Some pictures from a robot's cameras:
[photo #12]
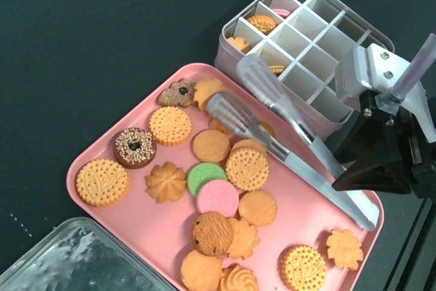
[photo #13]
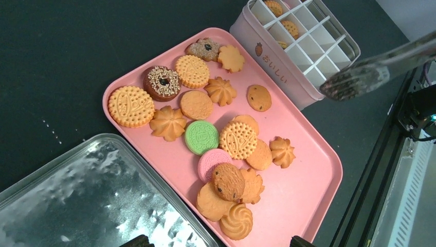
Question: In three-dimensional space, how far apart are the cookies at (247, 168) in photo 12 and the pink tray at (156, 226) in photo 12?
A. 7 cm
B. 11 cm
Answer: B.

